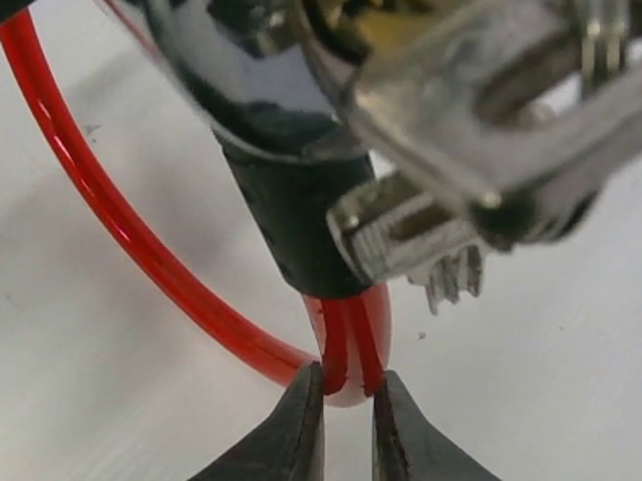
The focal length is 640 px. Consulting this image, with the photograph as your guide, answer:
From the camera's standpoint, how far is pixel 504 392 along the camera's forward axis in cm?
24.8

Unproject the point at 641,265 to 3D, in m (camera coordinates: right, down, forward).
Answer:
(0.147, 0.011, 0.284)

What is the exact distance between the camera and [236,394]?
0.238 meters

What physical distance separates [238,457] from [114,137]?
229 millimetres

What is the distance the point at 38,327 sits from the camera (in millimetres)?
245

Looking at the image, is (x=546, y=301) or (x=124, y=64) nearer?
(x=546, y=301)

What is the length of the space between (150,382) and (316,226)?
0.169 meters

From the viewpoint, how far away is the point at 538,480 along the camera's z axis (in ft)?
0.760

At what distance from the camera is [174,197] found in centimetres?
27.9

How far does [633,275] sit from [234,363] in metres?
0.182

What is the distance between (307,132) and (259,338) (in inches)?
6.57

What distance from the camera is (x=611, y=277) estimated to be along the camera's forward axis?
28.0 cm

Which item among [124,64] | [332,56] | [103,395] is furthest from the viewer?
[124,64]

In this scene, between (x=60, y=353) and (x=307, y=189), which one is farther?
(x=60, y=353)

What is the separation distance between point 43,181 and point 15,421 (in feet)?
0.338

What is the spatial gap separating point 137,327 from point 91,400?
0.032 m

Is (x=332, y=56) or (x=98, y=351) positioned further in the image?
(x=98, y=351)

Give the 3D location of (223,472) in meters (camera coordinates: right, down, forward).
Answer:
(-0.013, 0.031, 0.084)

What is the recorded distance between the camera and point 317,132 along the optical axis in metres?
0.081

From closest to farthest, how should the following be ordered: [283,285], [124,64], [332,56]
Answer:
[332,56]
[283,285]
[124,64]

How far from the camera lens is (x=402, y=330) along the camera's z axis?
10.13 inches

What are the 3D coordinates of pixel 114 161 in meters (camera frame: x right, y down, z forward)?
(-0.089, -0.034, 0.285)

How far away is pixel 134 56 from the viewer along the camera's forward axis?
1.037ft
